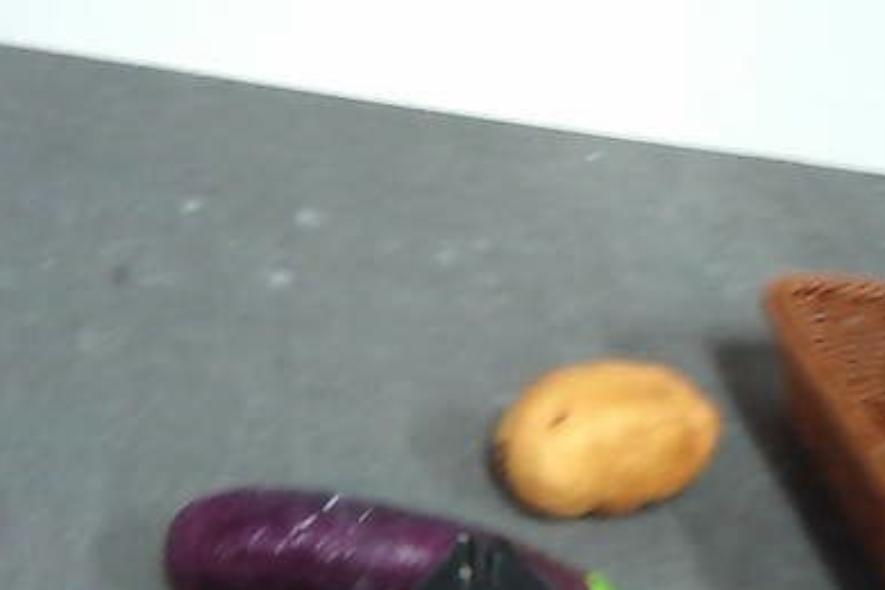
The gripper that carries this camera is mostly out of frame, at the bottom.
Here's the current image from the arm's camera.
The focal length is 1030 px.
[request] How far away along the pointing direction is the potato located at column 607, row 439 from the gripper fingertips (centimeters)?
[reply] 25.7
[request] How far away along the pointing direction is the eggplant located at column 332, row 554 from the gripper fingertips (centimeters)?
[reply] 18.0
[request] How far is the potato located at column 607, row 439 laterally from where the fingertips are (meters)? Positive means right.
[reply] 0.049
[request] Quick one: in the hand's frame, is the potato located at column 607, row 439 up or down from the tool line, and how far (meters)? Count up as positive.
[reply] -0.099
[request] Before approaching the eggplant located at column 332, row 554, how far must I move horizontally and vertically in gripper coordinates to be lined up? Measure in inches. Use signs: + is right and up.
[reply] (-1.9, -4.1)
